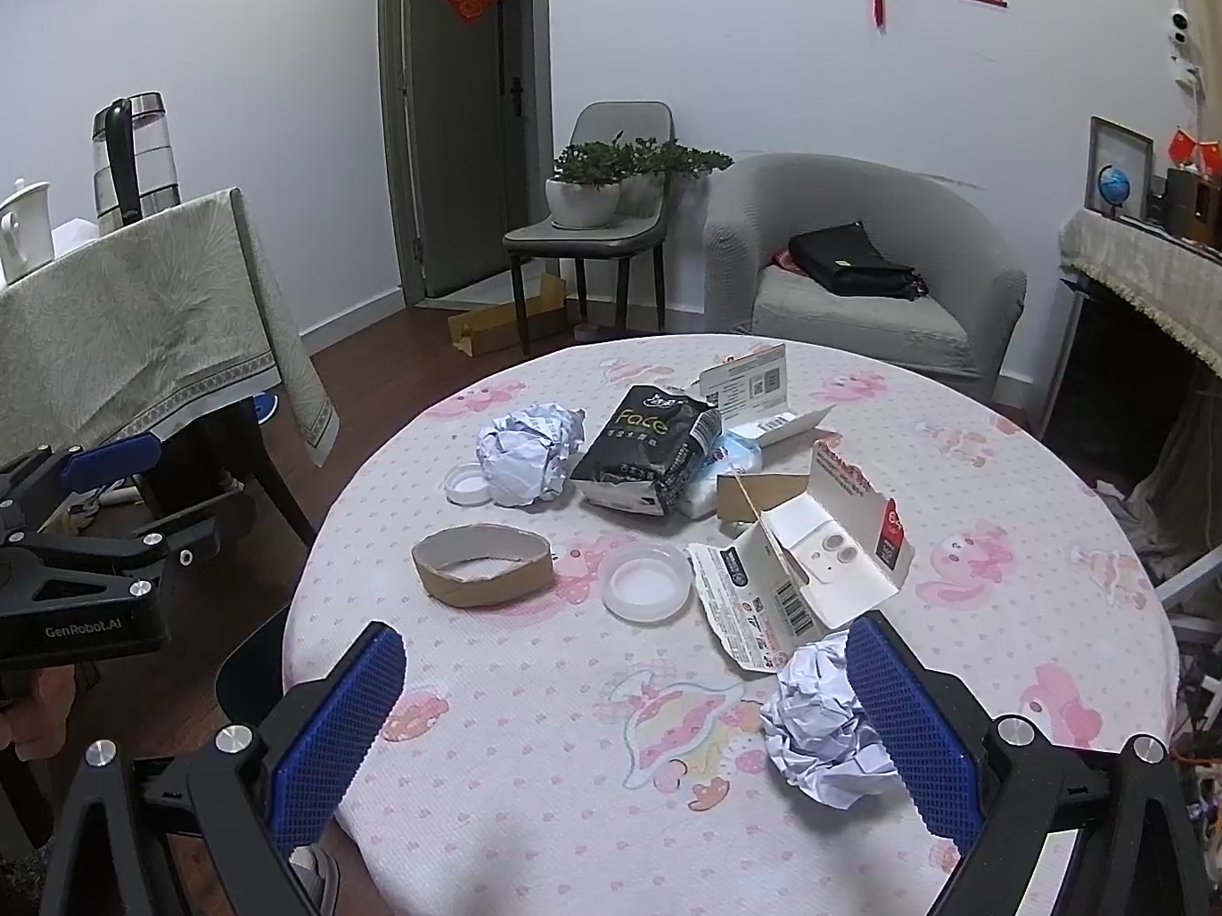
[request] Someone says the black tissue pack is nearer to the camera than the small crumpled paper ball located at [823, 735]. Are they right?
A) no
B) yes
[reply] A) no
[request] Turn the image a quarter turn counterclockwise. Which of the bigger crumpled paper ball located at [528, 450] or the small crumpled paper ball located at [823, 735] would then be further left?
A) the small crumpled paper ball
B) the bigger crumpled paper ball
[reply] B) the bigger crumpled paper ball
[request] If the image were cropped to keep only x >= width / 2, would the part of the torn open white box located at [814, 566] be cut out?
A) yes
B) no
[reply] B) no
[request] To centre the torn open white box located at [814, 566] by extending the frame, which side should I extend, right or left?
A) right
B) left
[reply] A) right
